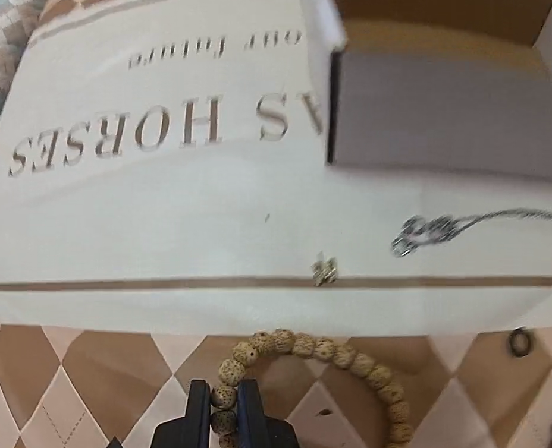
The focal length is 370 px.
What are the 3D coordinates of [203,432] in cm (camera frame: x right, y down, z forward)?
(-1.8, 5.3, 8.1)

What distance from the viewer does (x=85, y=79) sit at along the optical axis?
0.211m

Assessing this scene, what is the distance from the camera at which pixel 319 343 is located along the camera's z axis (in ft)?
0.449

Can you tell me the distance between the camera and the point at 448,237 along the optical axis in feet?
0.503

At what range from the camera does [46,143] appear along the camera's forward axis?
193mm

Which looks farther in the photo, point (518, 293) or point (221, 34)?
point (221, 34)

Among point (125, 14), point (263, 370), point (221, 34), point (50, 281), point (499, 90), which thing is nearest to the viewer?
point (499, 90)

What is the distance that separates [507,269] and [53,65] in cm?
31.7

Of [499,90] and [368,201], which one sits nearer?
[499,90]

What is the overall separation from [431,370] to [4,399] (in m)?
0.213

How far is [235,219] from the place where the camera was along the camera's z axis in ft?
0.534

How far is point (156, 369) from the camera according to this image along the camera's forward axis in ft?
0.461

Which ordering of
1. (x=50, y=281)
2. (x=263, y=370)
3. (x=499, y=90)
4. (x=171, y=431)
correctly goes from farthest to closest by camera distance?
(x=50, y=281), (x=263, y=370), (x=499, y=90), (x=171, y=431)

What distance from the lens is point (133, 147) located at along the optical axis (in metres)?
0.183

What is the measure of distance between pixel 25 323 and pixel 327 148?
0.173m

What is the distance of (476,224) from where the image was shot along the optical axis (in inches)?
6.09

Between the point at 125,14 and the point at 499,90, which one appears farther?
the point at 125,14

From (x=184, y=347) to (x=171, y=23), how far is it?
21.2cm

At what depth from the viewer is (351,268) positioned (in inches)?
5.95

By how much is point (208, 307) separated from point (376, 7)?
8.07 inches

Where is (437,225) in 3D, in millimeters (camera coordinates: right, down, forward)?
(74, -2, 155)

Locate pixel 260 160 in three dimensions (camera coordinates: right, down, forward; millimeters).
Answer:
(-7, -31, 173)

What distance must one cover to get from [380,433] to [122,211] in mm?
156
